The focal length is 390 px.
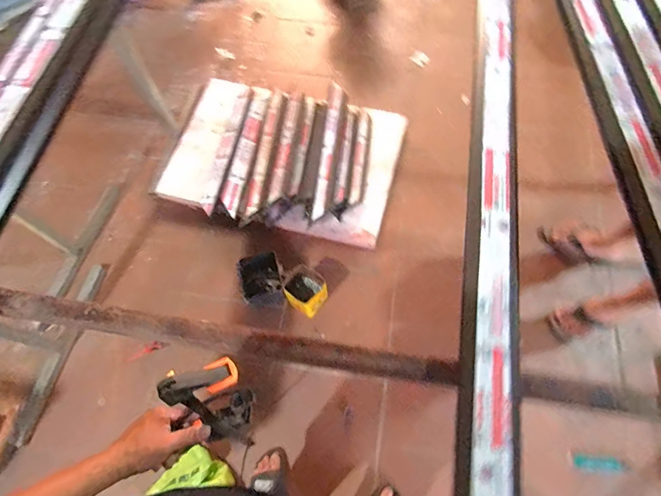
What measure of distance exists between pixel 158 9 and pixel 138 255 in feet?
5.29

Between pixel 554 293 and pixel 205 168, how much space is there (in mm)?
1455

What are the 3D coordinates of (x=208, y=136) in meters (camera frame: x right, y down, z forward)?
(-0.552, -0.505, 1.783)

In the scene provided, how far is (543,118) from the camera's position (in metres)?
1.94

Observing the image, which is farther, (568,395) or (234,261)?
(234,261)

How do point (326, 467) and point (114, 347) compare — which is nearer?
point (326, 467)

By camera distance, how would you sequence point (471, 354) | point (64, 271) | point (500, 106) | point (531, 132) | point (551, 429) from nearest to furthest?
point (471, 354) → point (500, 106) → point (551, 429) → point (64, 271) → point (531, 132)

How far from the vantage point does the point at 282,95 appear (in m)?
1.74

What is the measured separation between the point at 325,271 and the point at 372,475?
0.72m

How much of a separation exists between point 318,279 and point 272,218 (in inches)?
13.03

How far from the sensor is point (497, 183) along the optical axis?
2.156ft

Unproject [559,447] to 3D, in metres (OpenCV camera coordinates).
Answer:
(0.777, 0.676, 1.325)

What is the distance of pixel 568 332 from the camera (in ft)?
4.56

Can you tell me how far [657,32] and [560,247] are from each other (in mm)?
887

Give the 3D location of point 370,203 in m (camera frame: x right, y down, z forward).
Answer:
(0.159, -0.177, 1.553)

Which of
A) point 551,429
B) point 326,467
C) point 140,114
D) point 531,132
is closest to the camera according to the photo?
point 326,467

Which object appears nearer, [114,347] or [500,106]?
[500,106]

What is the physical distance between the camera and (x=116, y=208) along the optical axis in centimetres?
162.0

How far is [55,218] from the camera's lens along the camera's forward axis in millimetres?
1621

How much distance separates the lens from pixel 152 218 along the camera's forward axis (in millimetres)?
1629

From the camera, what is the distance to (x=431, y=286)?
148.8cm

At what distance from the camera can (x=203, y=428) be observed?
554mm

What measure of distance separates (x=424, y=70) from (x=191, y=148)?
123.1cm
